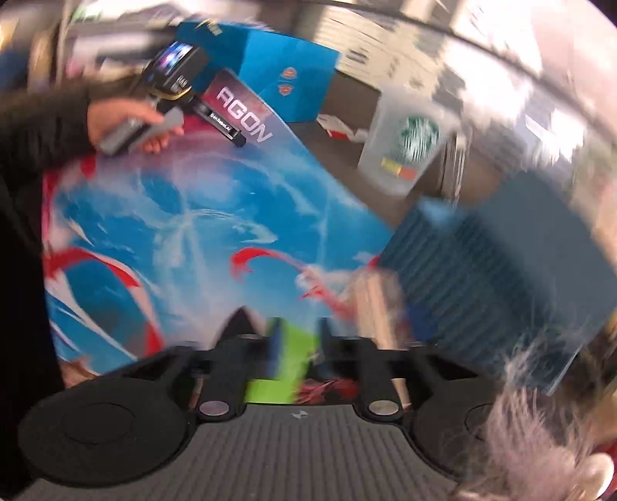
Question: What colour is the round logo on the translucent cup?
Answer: Green

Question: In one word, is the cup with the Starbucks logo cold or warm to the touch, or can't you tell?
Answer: Unknown

Question: Find out if the printed desk mat near (201, 231) is farther than 13 cm from the camera
Answer: yep

Question: distance between pixel (532, 267) and the printed desk mat near (201, 231), in centimetres? Just the number.
Answer: 34.9

Question: Can you tell if pixel (421, 269) is closer to the camera than pixel (475, 197)?
Answer: yep

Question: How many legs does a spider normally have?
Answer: Eight legs

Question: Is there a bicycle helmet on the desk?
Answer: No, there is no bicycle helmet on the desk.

